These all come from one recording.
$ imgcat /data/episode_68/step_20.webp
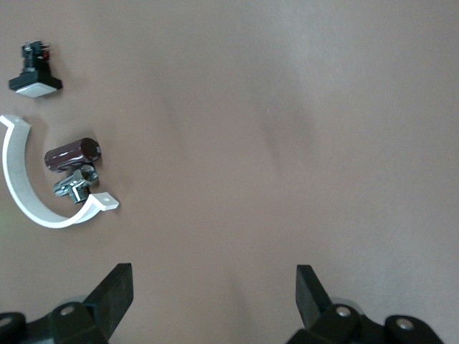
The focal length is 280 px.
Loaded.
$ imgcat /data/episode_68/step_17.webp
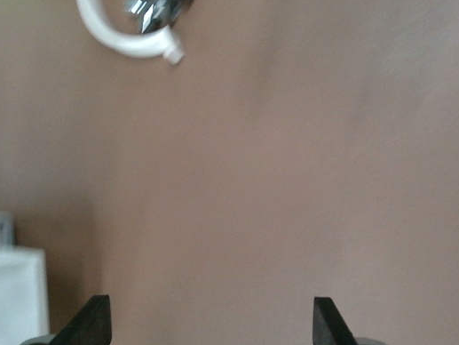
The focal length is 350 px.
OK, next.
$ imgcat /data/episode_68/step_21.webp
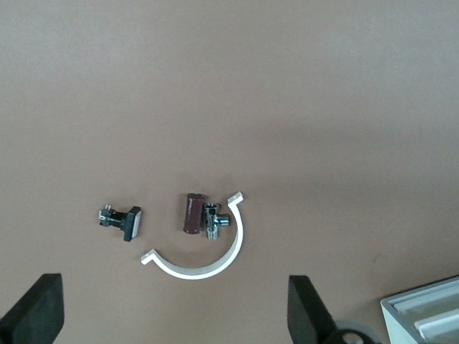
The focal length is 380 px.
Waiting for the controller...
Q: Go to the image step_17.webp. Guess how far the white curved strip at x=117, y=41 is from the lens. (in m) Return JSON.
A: {"result_m": 0.385}
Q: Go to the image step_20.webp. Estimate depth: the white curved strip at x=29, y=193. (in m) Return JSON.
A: {"result_m": 0.377}
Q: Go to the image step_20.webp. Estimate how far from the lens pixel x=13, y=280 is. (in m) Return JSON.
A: {"result_m": 0.413}
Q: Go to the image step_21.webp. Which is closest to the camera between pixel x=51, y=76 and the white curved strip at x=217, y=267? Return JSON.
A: {"result": "pixel x=51, y=76"}
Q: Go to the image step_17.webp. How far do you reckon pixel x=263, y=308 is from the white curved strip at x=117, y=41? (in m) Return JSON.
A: {"result_m": 0.332}
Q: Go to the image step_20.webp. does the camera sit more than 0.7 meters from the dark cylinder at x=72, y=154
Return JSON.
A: {"result": false}
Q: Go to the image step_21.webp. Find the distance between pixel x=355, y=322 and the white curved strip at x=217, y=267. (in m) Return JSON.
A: {"result_m": 0.281}
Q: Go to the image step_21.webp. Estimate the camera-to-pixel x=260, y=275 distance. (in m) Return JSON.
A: {"result_m": 0.679}
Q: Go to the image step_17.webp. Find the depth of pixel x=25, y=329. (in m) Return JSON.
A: {"result_m": 0.369}
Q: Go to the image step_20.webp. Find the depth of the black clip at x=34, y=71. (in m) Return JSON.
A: {"result_m": 0.327}
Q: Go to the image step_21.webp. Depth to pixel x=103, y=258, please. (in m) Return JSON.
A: {"result_m": 0.642}
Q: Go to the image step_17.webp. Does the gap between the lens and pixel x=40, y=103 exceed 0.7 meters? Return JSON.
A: {"result": false}
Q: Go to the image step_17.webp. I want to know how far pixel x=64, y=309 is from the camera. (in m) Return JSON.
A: {"result_m": 0.451}
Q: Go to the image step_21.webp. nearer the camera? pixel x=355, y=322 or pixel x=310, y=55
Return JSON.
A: {"result": "pixel x=310, y=55"}
